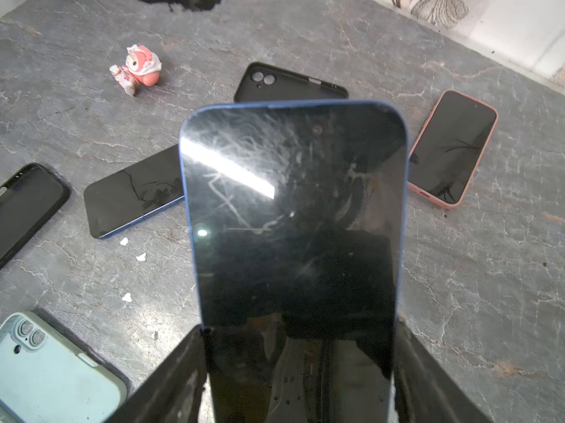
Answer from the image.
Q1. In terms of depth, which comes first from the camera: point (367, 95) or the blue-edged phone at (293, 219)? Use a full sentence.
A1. Out of point (367, 95) and the blue-edged phone at (293, 219), closest to the camera is the blue-edged phone at (293, 219).

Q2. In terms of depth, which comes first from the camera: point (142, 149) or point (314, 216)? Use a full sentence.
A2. Out of point (142, 149) and point (314, 216), closest to the camera is point (314, 216).

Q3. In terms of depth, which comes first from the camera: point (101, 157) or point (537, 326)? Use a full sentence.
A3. Out of point (101, 157) and point (537, 326), closest to the camera is point (537, 326).

